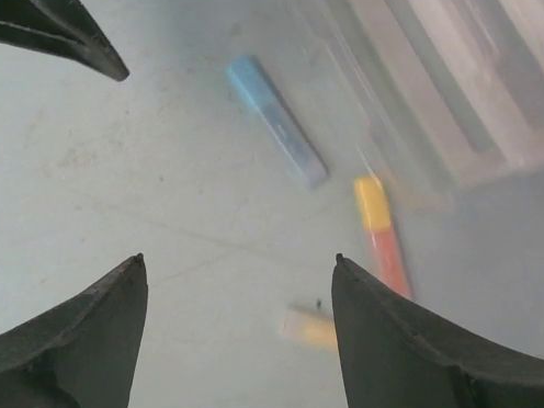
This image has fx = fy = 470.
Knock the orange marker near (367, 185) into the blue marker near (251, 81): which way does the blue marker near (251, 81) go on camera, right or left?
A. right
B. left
B
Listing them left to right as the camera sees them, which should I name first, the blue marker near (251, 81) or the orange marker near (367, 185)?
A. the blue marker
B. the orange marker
A
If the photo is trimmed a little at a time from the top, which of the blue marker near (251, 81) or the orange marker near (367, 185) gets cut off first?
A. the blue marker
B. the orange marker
A
